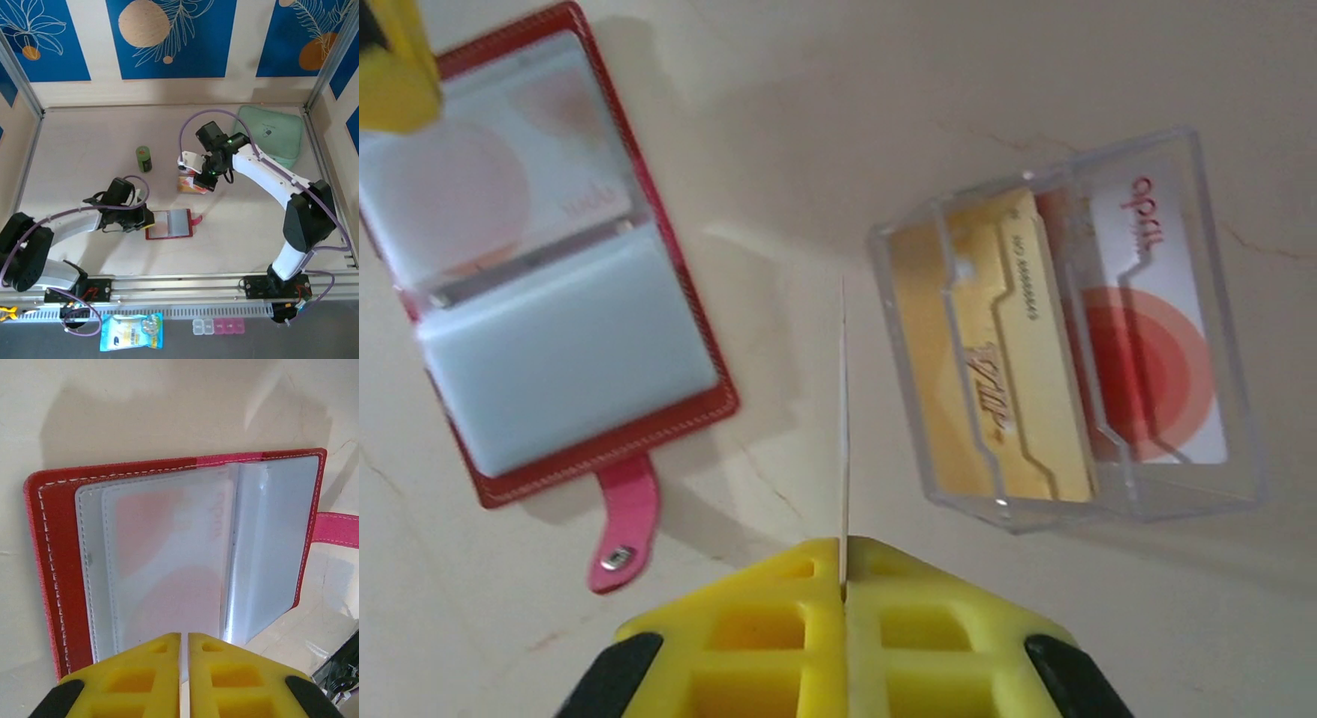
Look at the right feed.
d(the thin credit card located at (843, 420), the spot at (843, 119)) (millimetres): 109
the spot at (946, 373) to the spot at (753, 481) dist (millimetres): 82
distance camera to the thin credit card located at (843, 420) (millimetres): 217
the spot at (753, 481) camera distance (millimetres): 219
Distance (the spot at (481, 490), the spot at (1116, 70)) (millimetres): 276
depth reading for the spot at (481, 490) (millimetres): 214
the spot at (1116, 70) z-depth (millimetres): 208
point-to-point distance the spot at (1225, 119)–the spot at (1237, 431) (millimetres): 113
